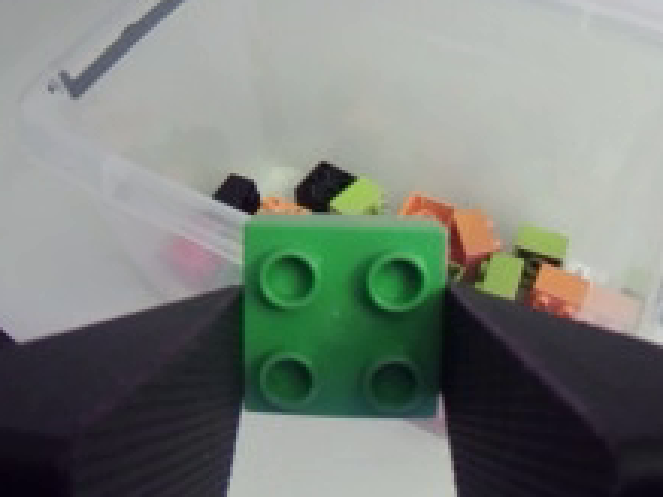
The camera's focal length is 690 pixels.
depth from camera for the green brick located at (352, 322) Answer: 105mm
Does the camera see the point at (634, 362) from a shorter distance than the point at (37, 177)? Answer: yes
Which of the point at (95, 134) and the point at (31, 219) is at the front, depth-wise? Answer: the point at (95, 134)
